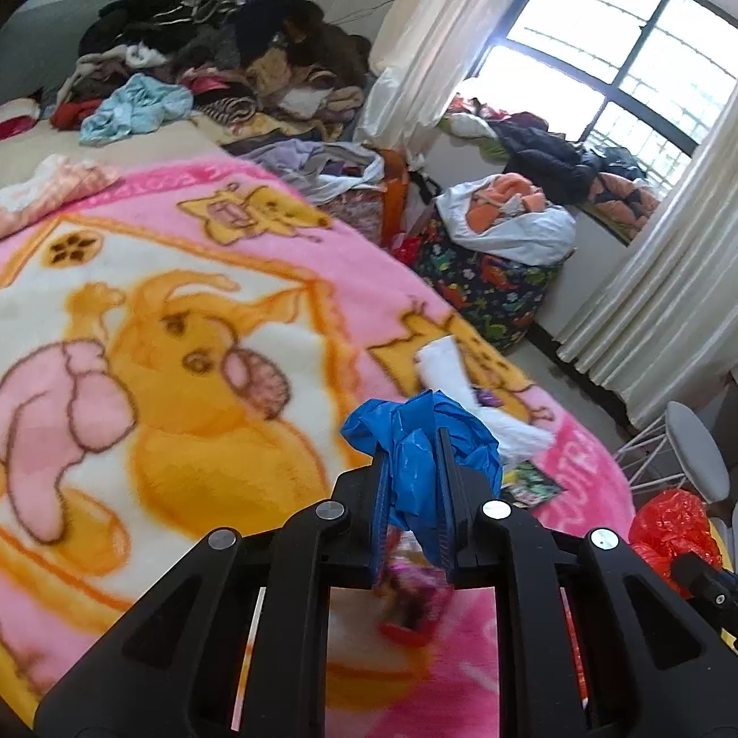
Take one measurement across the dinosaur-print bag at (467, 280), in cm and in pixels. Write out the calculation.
Actual span ≈ 49.4 cm
Edges: (415, 259), (537, 309)
Apparent span = √((537 − 415)² + (309 − 259)²) = 132 px
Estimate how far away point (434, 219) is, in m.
1.19
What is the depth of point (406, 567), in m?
0.16
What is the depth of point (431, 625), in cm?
15.3
